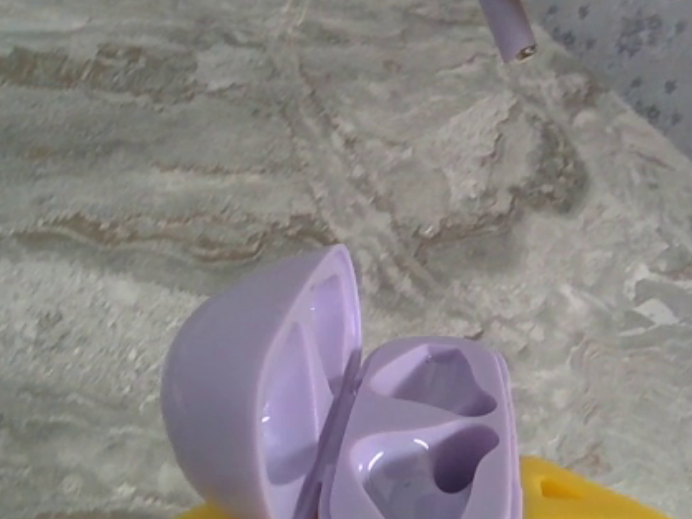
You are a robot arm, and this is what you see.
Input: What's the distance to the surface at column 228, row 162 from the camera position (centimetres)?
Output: Estimated at 31.7 cm.
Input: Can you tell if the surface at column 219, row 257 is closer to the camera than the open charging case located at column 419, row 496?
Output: Nope.
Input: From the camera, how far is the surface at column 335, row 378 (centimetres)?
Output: Estimated at 8.7 cm.
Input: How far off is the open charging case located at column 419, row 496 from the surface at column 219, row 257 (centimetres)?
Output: Estimated: 21.9 cm.
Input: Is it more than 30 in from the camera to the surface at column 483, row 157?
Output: Nope.
